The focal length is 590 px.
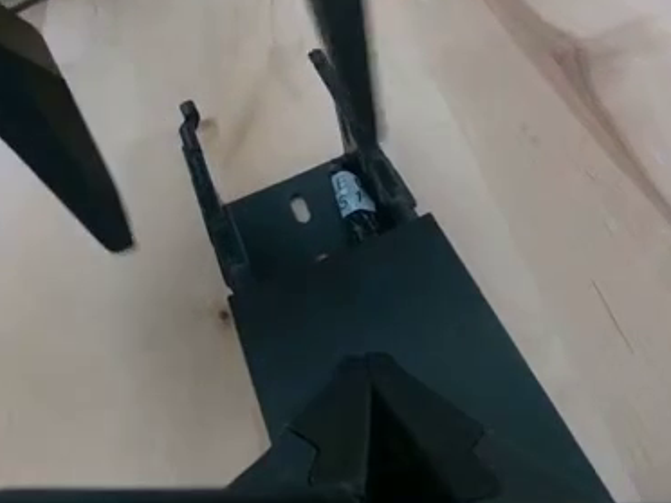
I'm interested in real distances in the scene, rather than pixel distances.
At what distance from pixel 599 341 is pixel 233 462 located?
112 millimetres

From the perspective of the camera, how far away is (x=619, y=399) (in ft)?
0.52

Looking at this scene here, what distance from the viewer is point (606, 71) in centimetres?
22.2

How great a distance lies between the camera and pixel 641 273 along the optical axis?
176 mm

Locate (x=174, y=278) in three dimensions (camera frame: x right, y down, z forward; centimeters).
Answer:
(-6.1, 1.0, 21.7)

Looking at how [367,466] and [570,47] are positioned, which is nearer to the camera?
[367,466]

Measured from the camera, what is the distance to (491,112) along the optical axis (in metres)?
0.23

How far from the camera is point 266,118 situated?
0.25m

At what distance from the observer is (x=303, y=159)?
0.757 ft

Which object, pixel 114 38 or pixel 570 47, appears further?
pixel 114 38

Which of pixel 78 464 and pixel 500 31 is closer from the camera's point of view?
pixel 78 464

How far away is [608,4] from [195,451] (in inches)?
9.05

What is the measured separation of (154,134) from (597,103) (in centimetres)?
18.2

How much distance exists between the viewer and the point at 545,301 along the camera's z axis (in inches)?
7.00

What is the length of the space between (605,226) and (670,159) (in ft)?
0.11

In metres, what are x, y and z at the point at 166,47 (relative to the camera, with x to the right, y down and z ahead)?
(-0.086, -0.104, 0.298)

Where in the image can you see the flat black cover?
(397, 309)

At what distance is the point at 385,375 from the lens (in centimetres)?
9.4
